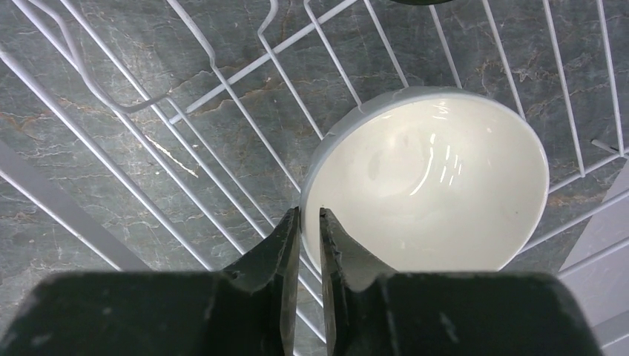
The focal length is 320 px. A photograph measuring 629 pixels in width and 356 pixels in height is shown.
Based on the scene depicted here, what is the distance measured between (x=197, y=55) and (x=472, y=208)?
7.23 inches

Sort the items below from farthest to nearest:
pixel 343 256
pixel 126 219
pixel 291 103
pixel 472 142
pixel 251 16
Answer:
1. pixel 126 219
2. pixel 291 103
3. pixel 251 16
4. pixel 472 142
5. pixel 343 256

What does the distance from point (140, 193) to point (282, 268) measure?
0.636 ft

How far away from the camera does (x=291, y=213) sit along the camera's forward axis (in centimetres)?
13.3

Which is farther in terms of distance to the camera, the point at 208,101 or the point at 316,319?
the point at 316,319

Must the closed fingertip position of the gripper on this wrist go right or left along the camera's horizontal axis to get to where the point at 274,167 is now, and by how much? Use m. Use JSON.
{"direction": "left", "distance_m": 0.027}

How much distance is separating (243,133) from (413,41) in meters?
0.128

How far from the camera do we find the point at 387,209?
0.592 ft

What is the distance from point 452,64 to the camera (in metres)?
0.217

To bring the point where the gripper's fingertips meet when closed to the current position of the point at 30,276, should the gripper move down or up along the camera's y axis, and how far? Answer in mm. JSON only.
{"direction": "down", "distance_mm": 61}

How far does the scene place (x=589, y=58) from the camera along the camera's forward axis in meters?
0.226

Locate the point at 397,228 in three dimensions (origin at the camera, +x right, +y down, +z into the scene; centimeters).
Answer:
(4.8, 2.8, 18.0)

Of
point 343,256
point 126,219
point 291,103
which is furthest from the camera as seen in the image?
point 126,219

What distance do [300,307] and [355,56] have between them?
22.3 cm

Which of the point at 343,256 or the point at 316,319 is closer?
the point at 343,256

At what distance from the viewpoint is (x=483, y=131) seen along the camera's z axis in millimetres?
152

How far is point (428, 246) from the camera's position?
0.177 metres

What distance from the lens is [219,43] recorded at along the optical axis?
19.6 centimetres

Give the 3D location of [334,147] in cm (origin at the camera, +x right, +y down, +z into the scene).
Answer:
(1.0, -1.4, 14.6)

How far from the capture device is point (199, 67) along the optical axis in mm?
201

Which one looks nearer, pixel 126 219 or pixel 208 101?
pixel 208 101

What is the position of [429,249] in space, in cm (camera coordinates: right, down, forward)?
(6.5, 3.9, 17.7)

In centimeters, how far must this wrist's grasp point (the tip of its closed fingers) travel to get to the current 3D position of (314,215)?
0.3

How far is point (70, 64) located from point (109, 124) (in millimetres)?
40

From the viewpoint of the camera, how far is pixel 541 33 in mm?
214

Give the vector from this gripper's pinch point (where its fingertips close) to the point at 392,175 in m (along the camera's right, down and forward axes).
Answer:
(0.046, -0.019, 0.031)

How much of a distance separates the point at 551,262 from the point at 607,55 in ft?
0.621
